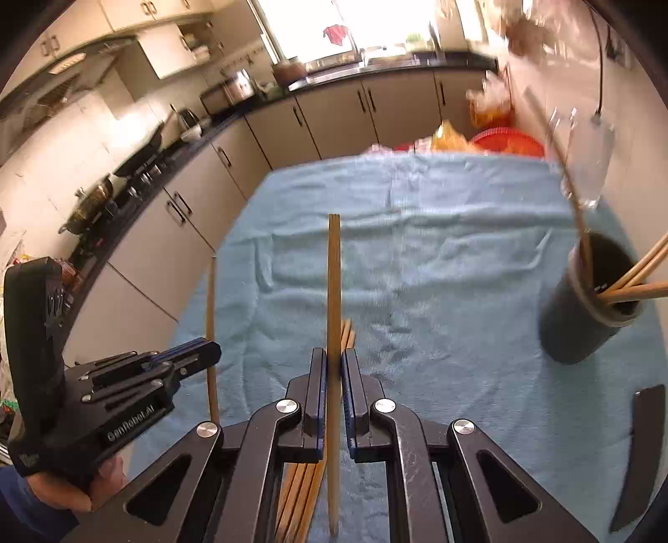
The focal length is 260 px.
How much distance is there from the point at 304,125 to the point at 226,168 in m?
0.51

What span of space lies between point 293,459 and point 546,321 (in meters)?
0.26

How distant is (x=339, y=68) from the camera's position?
1.25 metres

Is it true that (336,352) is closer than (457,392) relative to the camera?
Yes

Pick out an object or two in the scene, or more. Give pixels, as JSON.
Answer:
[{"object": "dark cup", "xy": [589, 304]}]

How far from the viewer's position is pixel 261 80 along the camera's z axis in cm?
138.0

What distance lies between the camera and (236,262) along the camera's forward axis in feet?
1.23

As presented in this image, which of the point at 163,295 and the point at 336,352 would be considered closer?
the point at 336,352

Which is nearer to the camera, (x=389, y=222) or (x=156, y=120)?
(x=389, y=222)

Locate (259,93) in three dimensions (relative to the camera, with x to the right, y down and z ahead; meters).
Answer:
(-0.476, -1.338, 1.330)

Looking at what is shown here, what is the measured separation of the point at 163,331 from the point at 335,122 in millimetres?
1333

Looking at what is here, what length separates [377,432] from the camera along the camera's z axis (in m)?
0.07

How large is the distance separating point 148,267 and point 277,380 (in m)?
0.87

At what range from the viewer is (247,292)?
331mm

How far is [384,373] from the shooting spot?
0.720 ft

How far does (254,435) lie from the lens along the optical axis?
2.48 inches

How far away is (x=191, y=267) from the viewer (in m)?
1.02

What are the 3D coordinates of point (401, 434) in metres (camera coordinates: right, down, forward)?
(0.021, 0.042, 0.064)
